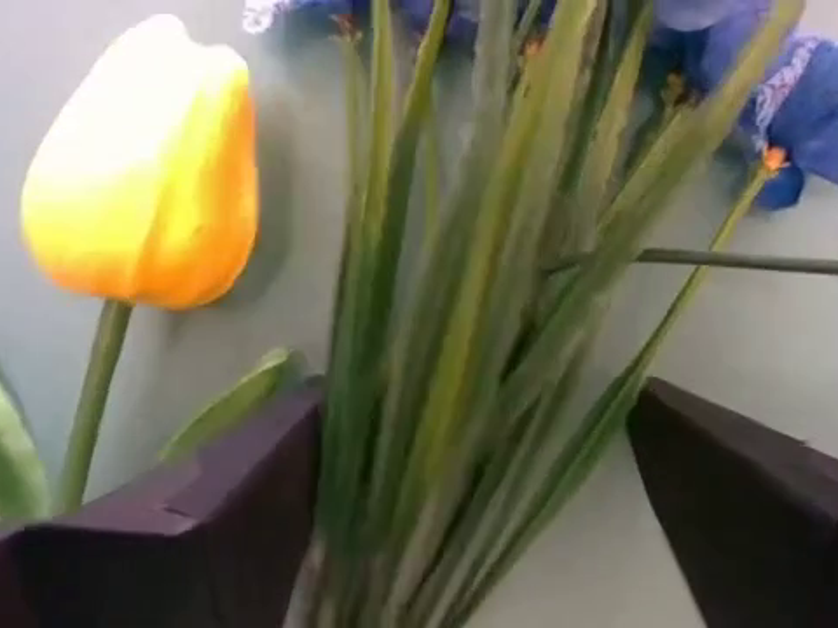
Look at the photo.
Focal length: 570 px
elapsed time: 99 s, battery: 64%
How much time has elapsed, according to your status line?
The elapsed time is 99 seconds.
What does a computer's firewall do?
A firewall monitors network traffic and blocks connections that its rules don't allow.
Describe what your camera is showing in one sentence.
Two dark gripper fingers are at the bottom of a close-up view of long green stems and leaves, with a yellow tulip on the left and blue flowers along the top, all against a pale surface.
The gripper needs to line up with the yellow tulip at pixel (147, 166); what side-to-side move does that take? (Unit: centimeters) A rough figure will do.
About 5 cm to the left.
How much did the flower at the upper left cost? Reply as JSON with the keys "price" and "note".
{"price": null, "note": "The price can't be told from the photo."}
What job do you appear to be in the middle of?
I seem to be handling or picking up a bunch of flower stems with my gripper.
